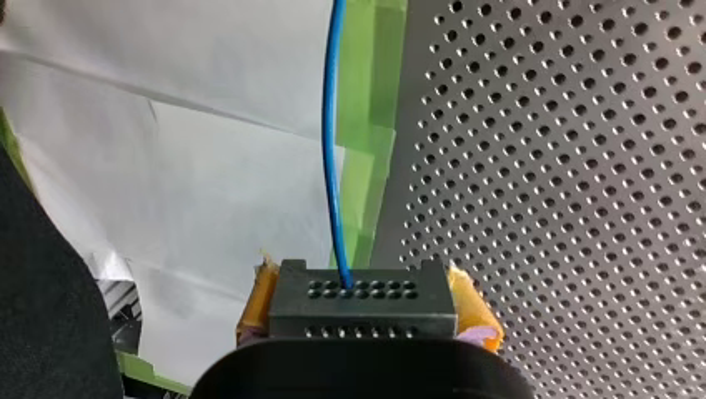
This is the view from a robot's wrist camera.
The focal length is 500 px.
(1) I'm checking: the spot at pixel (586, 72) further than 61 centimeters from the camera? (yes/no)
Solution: no
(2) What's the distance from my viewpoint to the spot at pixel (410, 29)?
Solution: 36.7 centimeters
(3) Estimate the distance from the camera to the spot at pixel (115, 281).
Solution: 67.2 centimeters
